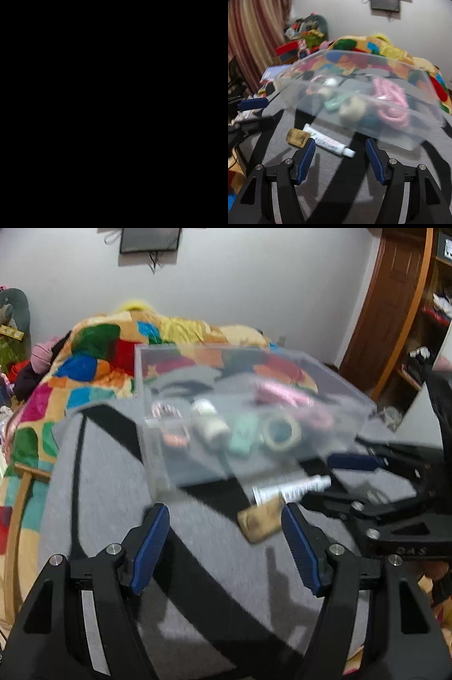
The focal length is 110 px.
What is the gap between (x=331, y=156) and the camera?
0.444ft

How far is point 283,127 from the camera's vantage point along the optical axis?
0.174 meters

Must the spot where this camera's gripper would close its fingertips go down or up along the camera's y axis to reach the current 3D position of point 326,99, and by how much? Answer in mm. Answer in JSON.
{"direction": "up", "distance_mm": 56}

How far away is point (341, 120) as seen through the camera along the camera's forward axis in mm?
157

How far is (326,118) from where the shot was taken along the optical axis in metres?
0.171

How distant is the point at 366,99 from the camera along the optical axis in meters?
0.105

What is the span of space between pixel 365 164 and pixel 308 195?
0.085 metres

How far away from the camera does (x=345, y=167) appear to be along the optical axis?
0.403ft

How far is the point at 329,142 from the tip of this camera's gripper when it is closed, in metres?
0.017

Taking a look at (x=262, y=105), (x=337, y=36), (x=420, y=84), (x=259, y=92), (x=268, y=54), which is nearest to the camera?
(x=262, y=105)

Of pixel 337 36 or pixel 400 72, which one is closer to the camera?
pixel 400 72

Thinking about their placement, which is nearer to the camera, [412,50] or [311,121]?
[311,121]

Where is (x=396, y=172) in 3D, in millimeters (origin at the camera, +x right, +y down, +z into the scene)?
(40, 43, 59)

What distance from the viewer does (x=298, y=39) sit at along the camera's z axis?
50.67 inches

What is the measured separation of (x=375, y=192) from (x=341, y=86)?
21.9 cm

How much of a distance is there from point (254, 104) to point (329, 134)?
137 millimetres

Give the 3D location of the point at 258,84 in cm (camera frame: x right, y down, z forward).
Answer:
(-134.0, -47.1, 134.2)

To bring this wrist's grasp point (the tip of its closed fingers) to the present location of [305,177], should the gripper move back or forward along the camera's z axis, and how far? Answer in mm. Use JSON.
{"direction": "back", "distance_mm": 55}

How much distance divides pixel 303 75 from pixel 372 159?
0.211 m

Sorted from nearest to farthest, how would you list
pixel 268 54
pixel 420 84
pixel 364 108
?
pixel 364 108
pixel 420 84
pixel 268 54

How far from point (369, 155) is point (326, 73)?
0.257m

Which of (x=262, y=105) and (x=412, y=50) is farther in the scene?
(x=412, y=50)

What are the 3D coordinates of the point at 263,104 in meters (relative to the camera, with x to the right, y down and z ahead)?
(-0.131, -0.014, 0.149)

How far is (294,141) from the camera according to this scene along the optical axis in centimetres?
13.8

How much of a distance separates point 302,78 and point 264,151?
16.6 centimetres

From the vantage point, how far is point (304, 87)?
0.449 feet

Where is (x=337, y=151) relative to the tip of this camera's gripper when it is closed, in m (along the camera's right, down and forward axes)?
(-0.003, 0.012, 0.003)
